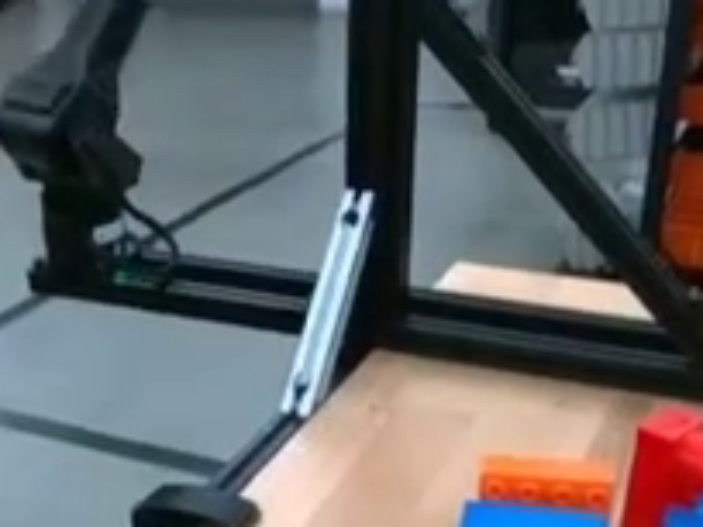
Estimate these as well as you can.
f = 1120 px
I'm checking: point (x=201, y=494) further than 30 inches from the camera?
No.
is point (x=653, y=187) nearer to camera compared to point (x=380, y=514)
No.
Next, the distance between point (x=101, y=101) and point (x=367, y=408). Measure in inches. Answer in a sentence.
It's about 11.2 inches.
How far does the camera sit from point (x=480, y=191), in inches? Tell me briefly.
144.3 inches, roughly.
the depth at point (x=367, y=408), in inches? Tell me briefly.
Maybe 26.4 inches.
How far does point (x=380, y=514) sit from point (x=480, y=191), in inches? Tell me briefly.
About 124.1 inches apart.
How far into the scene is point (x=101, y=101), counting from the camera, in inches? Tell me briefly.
Approximately 30.3 inches.
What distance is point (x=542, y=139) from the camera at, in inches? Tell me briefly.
Maybe 26.6 inches.
